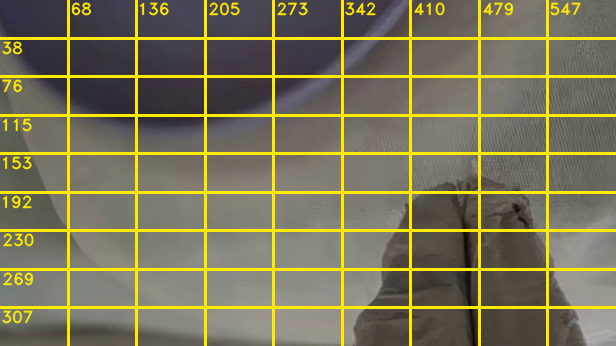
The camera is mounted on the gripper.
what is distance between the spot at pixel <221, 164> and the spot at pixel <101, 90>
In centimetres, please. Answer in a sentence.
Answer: Between the spot at pixel <221, 164> and the spot at pixel <101, 90>, the distance is 4.9 centimeters.
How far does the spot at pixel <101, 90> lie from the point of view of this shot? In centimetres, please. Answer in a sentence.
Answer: The estimated depth of the spot at pixel <101, 90> from the camera is 23.8 centimeters.
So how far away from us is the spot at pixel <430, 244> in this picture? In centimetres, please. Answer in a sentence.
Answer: The distance from the camera to the spot at pixel <430, 244> is 10.1 centimeters.
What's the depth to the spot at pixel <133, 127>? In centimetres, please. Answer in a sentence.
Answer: From where the picture was taken, the spot at pixel <133, 127> is about 22.2 centimeters away.
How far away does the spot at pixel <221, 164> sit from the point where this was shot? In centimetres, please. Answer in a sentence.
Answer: The z-distance from the camera to the spot at pixel <221, 164> is 22.4 centimeters.
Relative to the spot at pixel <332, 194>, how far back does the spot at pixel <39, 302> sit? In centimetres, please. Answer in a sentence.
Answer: The spot at pixel <39, 302> is more remote from the camera than the spot at pixel <332, 194> by 9.3 centimeters.
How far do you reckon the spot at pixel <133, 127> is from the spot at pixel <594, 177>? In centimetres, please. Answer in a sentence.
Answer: Taking depth into account, the spot at pixel <133, 127> and the spot at pixel <594, 177> are 14.0 centimeters apart.
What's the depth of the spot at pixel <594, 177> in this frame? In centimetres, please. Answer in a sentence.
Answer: The spot at pixel <594, 177> has a depth from the camera of 18.6 centimeters.
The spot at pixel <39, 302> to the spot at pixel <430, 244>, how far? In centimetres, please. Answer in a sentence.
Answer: The vector from the spot at pixel <39, 302> to the spot at pixel <430, 244> has a length of 24.6 centimeters.
